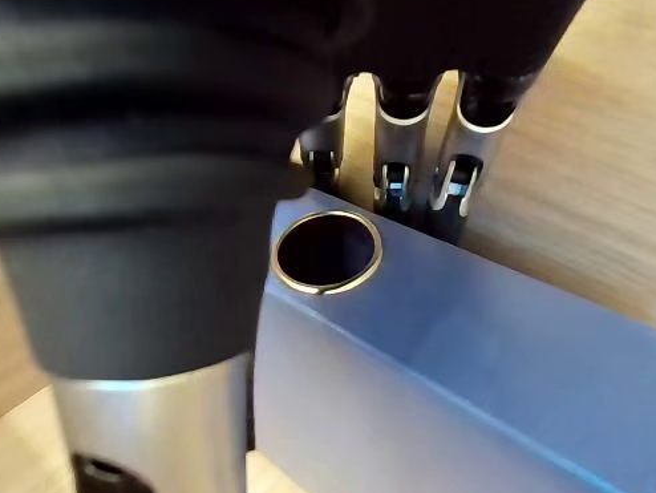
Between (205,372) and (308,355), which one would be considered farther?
(308,355)

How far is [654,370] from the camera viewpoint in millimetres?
98

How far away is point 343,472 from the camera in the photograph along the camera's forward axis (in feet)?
0.564

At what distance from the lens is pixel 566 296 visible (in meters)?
0.116

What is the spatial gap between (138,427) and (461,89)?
4.01 inches

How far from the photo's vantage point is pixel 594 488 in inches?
2.97

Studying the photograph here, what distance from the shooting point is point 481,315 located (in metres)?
0.110

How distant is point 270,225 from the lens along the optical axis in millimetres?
65

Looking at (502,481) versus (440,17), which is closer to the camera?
(440,17)

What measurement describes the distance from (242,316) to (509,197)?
0.282 feet

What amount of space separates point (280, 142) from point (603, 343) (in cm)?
10.0

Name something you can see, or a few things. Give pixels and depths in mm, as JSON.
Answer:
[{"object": "blue rectangular cardboard folder", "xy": [476, 413], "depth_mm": 85}]

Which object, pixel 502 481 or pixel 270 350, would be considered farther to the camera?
pixel 270 350

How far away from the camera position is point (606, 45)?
8.8 centimetres

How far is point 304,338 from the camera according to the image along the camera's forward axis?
11.9cm

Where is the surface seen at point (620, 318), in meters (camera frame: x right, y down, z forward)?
(0.081, 0.020, 0.109)

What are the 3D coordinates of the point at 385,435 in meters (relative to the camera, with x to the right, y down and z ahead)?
(0.019, 0.061, 0.124)

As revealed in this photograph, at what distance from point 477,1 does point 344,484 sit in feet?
0.622
